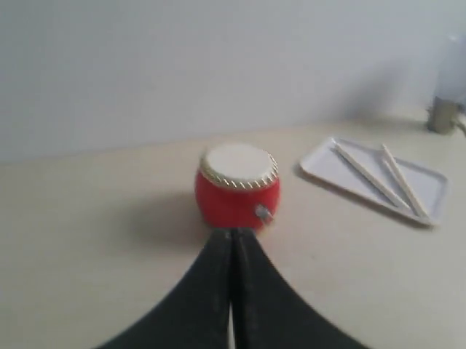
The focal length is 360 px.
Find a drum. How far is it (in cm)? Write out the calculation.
Position in the image: (237, 185)
Endpoints: (195, 183), (280, 189)
Span in pixels = sqrt((280 - 195)**2 + (189 - 183)**2) = 85 px
Actual span ~ 12.7 cm
Distance = focal length * actual span / span in pixels = 360 * 12.7 / 85 = 53.8 cm
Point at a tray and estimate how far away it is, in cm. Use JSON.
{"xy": [437, 197], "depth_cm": 67.5}
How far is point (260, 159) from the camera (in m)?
0.540
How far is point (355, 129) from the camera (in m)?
0.891
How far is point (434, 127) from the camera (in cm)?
89.6
